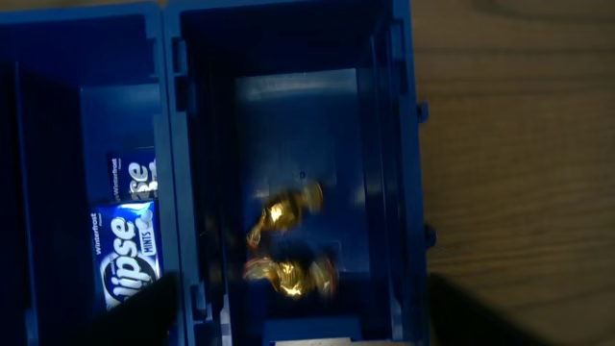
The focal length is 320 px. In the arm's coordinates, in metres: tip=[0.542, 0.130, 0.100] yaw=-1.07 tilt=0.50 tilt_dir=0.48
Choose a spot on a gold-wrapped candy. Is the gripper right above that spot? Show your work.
Gold-wrapped candy: at (284, 206)
Where the gripper would land: (306, 223)
Gap right in the picture ≈ -0.014 m
Gap up in the picture ≈ 0.011 m
Picture right, in the arm's axes = (cos(yaw), sin(yaw)) = (cos(-1.07), sin(-1.07)) = (0.480, -0.877)
Picture up, in the arm's axes = (-sin(yaw), cos(yaw)) = (0.877, 0.480)
Move = gap right · picture right + gap up · picture up = -0.014 · (0.480, -0.877) + 0.011 · (0.877, 0.480) = (0.003, 0.018) m
Target = tip + move = (0.542, 0.130) + (0.003, 0.018) = (0.545, 0.148) m
Length of the move = √(0.003² + 0.018²) = 0.018 m
Lined up (within 0.02 m)? 0.018 < 0.02, so yes
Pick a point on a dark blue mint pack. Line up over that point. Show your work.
Dark blue mint pack: at (125, 221)
Where the gripper would land: (306, 223)
Gap right in the picture ≈ -0.090 m
Gap up in the picture ≈ 0.006 m
Picture right, in the arm's axes = (cos(yaw), sin(yaw)) = (cos(-1.07), sin(-1.07)) = (0.480, -0.877)
Picture up, in the arm's axes = (-sin(yaw), cos(yaw)) = (0.877, 0.480)
Move = gap right · picture right + gap up · picture up = -0.090 · (0.480, -0.877) + 0.006 · (0.877, 0.480) = (-0.038, 0.082) m
Target = tip + move = (0.542, 0.130) + (-0.038, 0.082) = (0.504, 0.212) m
Length of the move = √((-0.038)² + 0.082²) = 0.090 m
Lined up already (within 0.02 m)? 0.090 ≥ 0.02, so no
